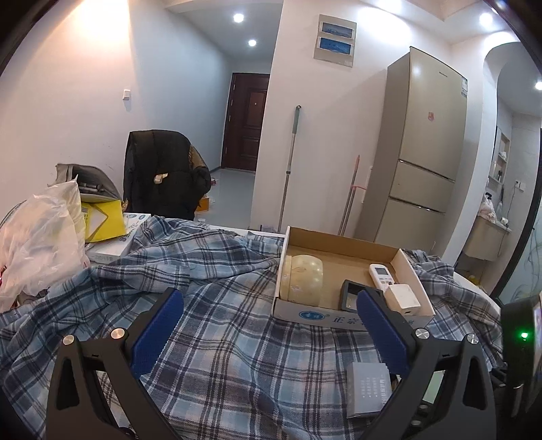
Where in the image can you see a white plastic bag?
(37, 244)

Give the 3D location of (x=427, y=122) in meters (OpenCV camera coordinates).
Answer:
(0.959, -0.652, 0.880)

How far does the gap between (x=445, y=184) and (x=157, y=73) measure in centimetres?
274.8

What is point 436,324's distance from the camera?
0.238m

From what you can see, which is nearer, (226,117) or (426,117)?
(426,117)

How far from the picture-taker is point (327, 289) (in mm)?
301

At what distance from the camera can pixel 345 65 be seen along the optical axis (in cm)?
118.7

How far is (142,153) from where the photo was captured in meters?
1.105

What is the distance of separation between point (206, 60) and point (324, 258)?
3440 mm

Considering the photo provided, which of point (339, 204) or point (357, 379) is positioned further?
point (339, 204)

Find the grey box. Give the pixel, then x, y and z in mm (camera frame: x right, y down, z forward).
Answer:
(369,389), at (96, 157, 141)

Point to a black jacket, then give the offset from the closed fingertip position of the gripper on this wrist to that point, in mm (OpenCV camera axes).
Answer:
(162,176), offset (-711, -378, 1080)

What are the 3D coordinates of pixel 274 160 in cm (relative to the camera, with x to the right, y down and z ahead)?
(2.9, -54.1, 160.6)

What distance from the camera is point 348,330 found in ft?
0.774

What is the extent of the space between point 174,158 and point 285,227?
1.073 meters

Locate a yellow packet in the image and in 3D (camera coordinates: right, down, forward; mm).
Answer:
(101, 220), at (-333, -16, 309)

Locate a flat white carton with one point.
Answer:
(115,244)

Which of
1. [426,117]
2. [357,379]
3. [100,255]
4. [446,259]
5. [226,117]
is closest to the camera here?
[357,379]

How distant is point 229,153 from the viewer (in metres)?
4.119

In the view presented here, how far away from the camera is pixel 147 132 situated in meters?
1.116

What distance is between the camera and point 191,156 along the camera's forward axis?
1.293 metres

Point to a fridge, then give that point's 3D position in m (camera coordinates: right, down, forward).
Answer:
(423, 145), at (0.937, -0.513, 0.951)

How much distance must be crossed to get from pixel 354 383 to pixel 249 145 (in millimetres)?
4280
